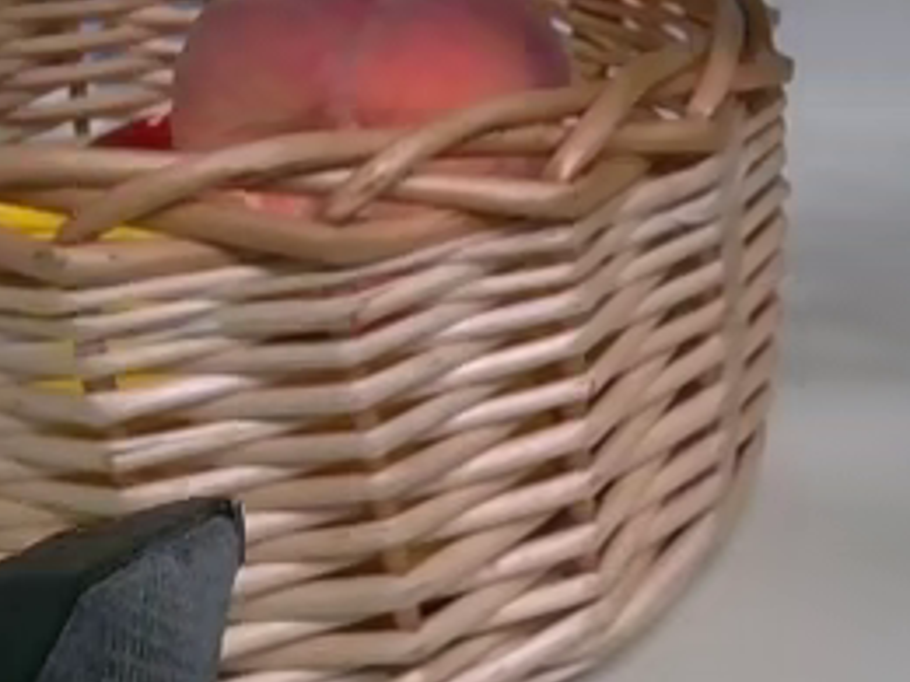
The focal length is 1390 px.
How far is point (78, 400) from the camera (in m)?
0.17
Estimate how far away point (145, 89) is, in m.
0.32
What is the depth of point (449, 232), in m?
0.18
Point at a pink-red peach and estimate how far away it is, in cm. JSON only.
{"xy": [369, 57], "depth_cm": 21.1}
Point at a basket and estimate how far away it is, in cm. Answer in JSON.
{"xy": [383, 417], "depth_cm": 18.7}
